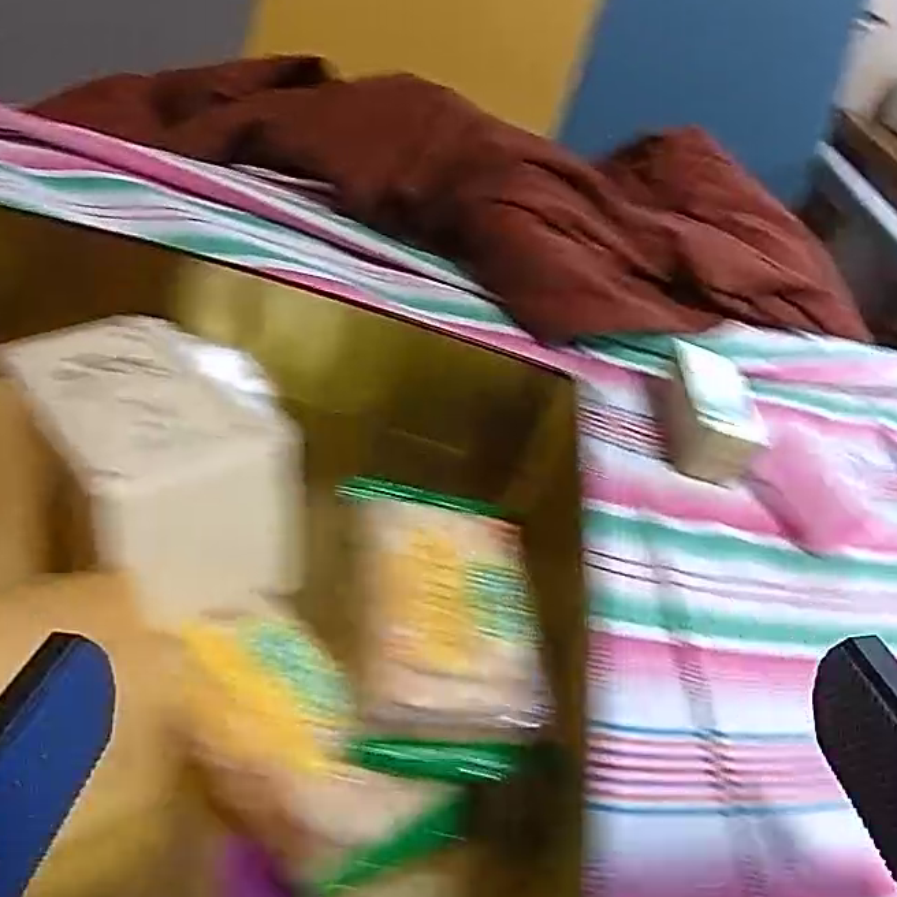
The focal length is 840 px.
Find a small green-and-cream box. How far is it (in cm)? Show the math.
Position in the image: (714, 406)
Edge pixels: (658, 427), (753, 395)
Apparent size = sqrt((753 - 658)**2 + (427 - 395)**2) = 100 px
Physical size ~ 5.0 cm
Depth = focal length * physical size / apparent size = 840 * 5.0 / 100 = 42.0 cm
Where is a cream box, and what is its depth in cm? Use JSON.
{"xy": [166, 447], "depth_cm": 20.1}
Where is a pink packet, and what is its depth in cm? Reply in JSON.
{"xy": [823, 487], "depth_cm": 36.7}
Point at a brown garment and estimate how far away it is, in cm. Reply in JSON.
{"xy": [506, 198], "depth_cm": 43.2}
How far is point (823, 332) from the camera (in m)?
0.547
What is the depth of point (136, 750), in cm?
17.1
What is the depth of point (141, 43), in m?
0.866
